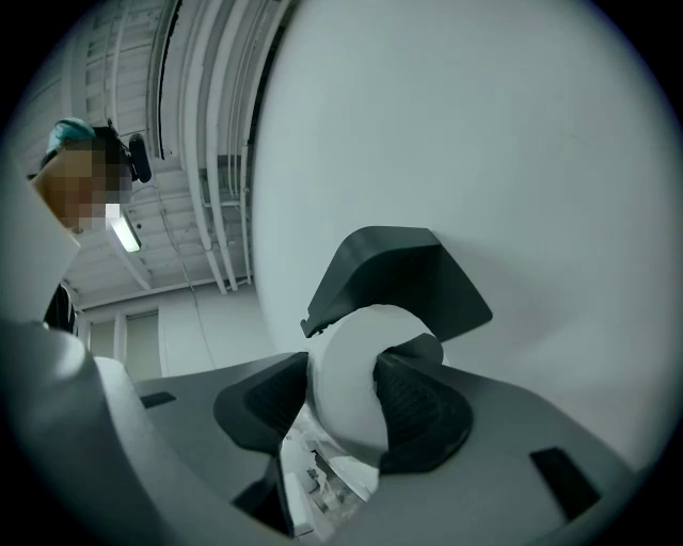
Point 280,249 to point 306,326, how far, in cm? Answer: The distance is about 49.6 centimetres.
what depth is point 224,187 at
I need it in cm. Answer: It's 122.9 centimetres away.
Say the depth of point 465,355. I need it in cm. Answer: Depth: 12.8 centimetres.
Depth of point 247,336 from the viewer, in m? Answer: 1.785 metres, roughly.
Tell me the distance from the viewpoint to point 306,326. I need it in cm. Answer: Approximately 18.6 centimetres.
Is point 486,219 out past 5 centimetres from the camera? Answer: yes
